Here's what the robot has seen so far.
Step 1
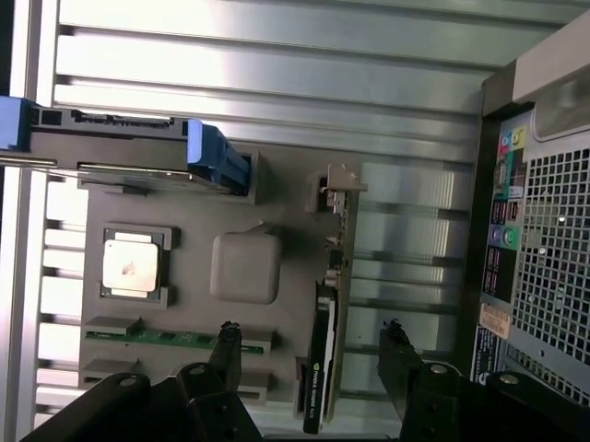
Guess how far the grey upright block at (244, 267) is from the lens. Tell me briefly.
154 mm.
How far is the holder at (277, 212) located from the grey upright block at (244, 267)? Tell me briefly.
Looks like 142 mm.
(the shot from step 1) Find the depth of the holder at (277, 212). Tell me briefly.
I'd say 293 mm.
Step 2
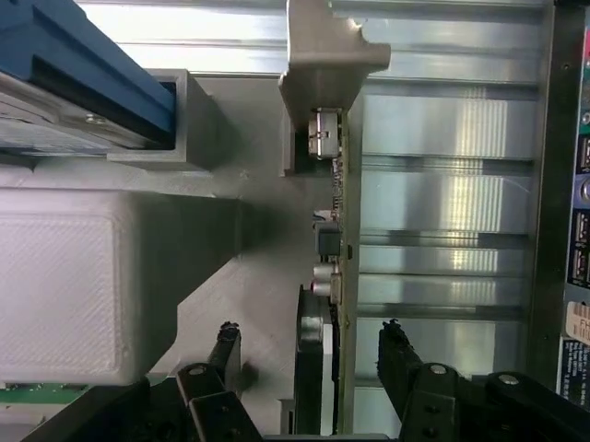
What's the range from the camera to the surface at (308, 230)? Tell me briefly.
The surface at (308, 230) sits about 189 mm away.
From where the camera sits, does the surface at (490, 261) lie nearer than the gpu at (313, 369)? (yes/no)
no
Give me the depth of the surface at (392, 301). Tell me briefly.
198 mm.
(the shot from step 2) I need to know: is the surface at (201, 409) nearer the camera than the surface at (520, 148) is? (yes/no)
yes
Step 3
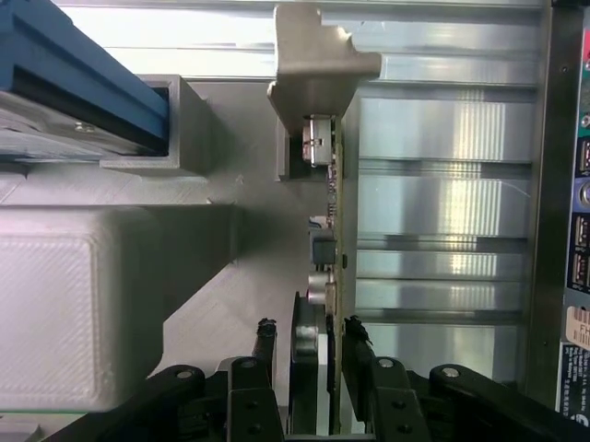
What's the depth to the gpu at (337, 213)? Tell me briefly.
Looks like 115 mm.
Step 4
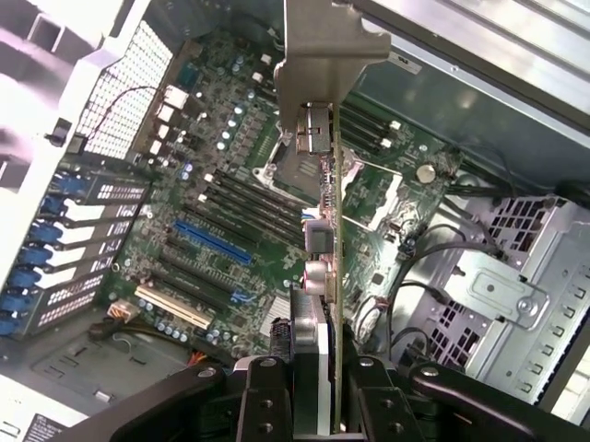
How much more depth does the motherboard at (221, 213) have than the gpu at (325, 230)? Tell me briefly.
The gap is 256 mm.
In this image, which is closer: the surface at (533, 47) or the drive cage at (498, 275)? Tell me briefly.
The drive cage at (498, 275) is closest.
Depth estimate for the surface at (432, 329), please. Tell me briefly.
It's about 401 mm away.
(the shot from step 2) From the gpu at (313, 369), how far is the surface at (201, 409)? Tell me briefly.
It's about 45 mm.
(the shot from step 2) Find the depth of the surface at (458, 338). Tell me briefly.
198 mm, roughly.
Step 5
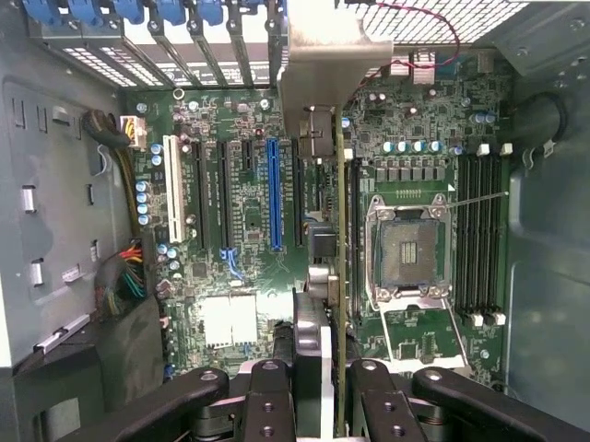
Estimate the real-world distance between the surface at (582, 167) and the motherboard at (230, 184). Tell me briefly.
They're about 254 mm apart.
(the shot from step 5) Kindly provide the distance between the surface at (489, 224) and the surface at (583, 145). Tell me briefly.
I'd say 97 mm.
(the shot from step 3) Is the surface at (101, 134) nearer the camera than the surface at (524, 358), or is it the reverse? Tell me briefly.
The surface at (101, 134) is closest.
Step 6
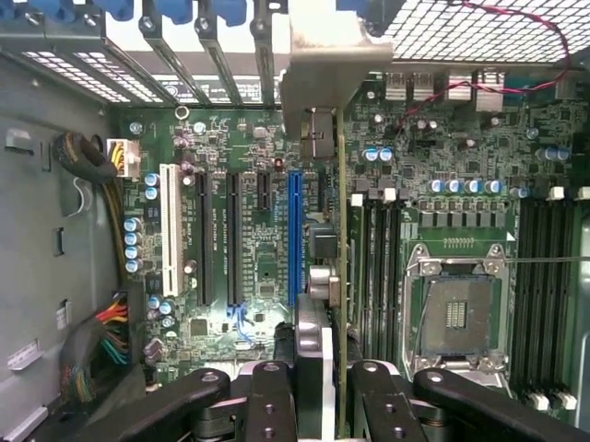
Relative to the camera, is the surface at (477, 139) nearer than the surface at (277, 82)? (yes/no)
no
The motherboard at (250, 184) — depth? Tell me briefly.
It's about 244 mm away.
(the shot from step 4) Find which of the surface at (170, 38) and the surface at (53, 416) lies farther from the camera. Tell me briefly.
I think the surface at (170, 38).
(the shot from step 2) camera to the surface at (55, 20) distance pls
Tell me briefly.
Close to 76 mm.
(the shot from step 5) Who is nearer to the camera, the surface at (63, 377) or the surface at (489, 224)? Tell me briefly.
The surface at (63, 377) is closer to the camera.
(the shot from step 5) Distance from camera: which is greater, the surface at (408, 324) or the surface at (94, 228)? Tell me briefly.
the surface at (408, 324)
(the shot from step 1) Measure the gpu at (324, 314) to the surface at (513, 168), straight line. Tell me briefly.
Best guess: 171 mm.
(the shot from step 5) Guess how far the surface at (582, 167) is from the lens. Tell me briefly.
241 mm, roughly.
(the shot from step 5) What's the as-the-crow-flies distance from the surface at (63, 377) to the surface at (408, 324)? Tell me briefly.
It comes to 264 mm.
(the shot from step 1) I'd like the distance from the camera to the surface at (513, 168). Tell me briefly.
I'd say 256 mm.
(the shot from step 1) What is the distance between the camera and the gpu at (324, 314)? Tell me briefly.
Somewhere near 220 mm.
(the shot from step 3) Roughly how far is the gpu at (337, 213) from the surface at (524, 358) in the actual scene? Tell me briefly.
approx 146 mm
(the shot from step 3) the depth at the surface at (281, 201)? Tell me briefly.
186 mm.
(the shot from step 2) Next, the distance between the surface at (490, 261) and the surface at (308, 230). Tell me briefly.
Roughly 101 mm.
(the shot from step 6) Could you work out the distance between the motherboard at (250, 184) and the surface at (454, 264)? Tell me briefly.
Straight line: 152 mm.
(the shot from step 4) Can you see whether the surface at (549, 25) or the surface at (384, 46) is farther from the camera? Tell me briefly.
It's the surface at (549, 25).
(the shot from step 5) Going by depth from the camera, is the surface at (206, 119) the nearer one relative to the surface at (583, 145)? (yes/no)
no
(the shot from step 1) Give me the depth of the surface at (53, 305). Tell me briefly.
It's 303 mm away.
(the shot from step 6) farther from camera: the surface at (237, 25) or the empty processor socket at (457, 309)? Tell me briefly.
It's the empty processor socket at (457, 309).
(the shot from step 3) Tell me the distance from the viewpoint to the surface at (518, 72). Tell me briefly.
Somewhere near 186 mm.
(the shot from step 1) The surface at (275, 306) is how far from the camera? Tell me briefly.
296 mm, roughly.
